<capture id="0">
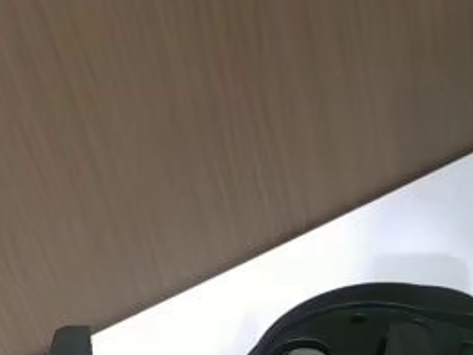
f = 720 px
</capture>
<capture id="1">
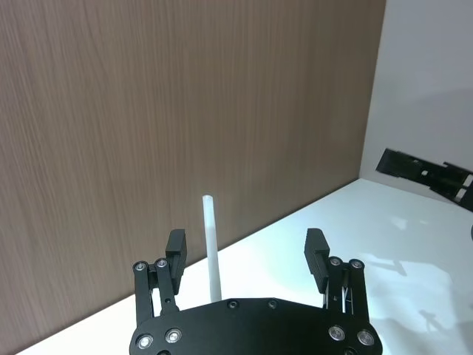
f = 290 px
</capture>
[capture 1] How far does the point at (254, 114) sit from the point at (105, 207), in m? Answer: distance from the point at (105, 207) to the point at (254, 114) is roughly 0.267 meters
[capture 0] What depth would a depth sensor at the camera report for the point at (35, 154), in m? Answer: In camera coordinates, the point at (35, 154) has a depth of 0.367 meters.
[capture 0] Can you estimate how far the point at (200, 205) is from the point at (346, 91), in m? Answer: The straight-line distance between the point at (346, 91) and the point at (200, 205) is 0.116 meters.
